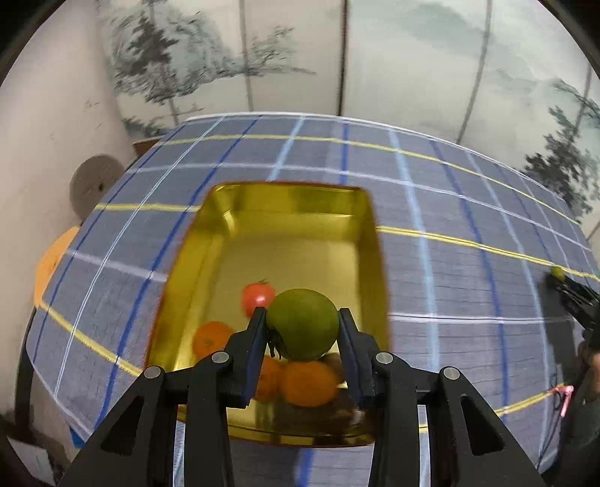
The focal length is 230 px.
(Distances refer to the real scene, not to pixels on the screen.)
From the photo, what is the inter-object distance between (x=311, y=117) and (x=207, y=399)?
1.837 feet

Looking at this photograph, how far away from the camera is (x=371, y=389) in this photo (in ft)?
0.203

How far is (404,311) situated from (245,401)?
186 millimetres

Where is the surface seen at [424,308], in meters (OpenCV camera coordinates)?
(0.125, 0.056, 0.205)

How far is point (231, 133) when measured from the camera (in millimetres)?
428

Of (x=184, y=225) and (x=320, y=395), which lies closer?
(x=320, y=395)

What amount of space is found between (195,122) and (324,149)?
0.378 meters

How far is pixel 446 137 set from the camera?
693mm

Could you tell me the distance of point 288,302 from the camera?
0.102m

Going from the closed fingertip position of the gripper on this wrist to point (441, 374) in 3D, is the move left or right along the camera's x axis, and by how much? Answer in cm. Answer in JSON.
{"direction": "right", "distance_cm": 5.0}

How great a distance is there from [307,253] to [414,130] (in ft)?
2.634

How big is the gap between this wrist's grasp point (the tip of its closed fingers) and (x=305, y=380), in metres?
0.050

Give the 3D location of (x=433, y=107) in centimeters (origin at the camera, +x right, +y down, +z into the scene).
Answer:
(49.0, -53.9, 61.9)

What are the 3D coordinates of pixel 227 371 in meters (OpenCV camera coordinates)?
(-0.025, 0.041, 0.069)

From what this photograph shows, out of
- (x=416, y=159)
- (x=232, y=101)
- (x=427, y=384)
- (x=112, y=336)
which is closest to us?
(x=427, y=384)

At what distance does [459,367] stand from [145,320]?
323 mm

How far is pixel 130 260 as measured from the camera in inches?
9.43

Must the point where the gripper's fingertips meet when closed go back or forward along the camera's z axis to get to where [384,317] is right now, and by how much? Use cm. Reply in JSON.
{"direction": "forward", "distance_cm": 2.9}

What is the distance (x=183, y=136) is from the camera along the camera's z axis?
443 mm

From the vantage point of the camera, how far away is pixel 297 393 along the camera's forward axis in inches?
5.30

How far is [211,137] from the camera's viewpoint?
0.424m

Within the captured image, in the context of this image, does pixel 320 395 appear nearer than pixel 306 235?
Yes

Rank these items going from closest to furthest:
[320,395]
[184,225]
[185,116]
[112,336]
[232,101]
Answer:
1. [320,395]
2. [112,336]
3. [184,225]
4. [232,101]
5. [185,116]

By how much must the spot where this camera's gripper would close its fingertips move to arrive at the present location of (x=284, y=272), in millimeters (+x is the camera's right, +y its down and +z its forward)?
(-16, -16, 100)

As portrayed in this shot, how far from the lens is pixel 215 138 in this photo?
420 mm

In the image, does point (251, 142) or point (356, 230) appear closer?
point (356, 230)

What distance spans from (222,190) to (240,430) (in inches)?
9.42
